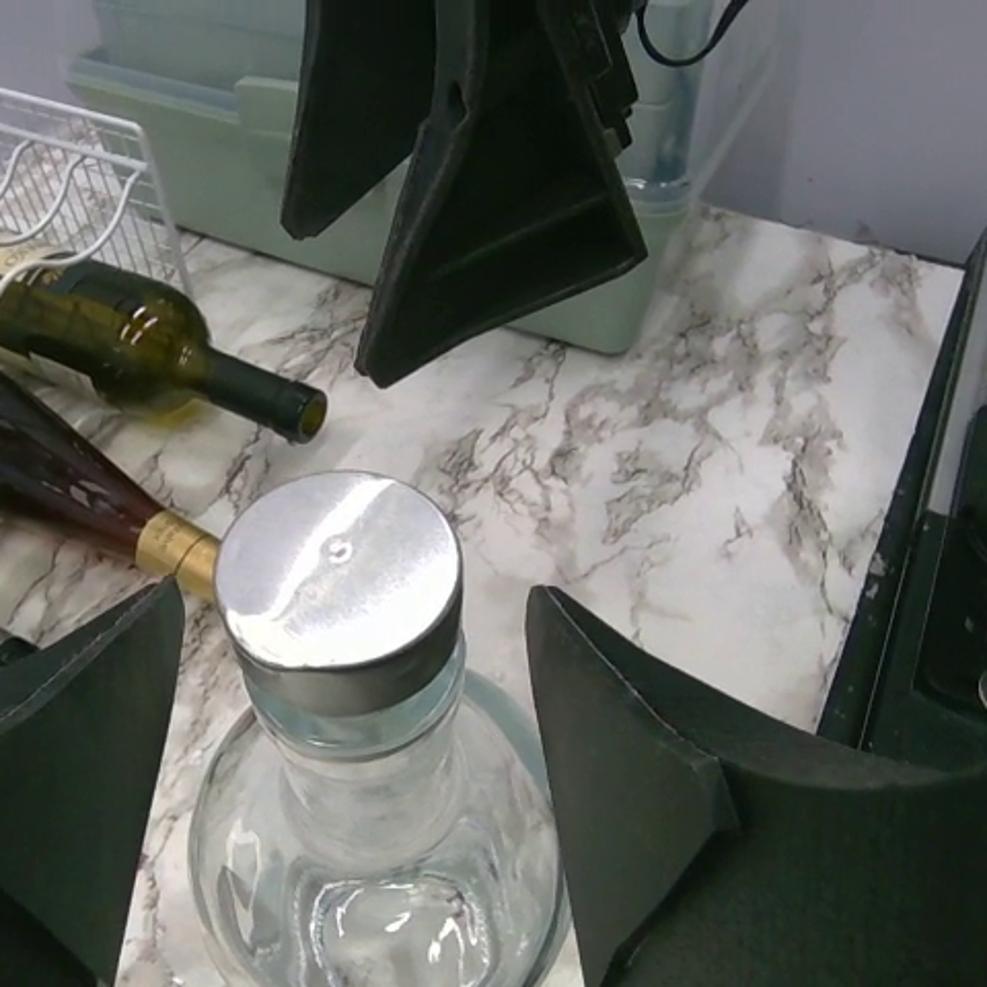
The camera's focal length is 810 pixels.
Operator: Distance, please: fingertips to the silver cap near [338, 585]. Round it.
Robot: 5cm
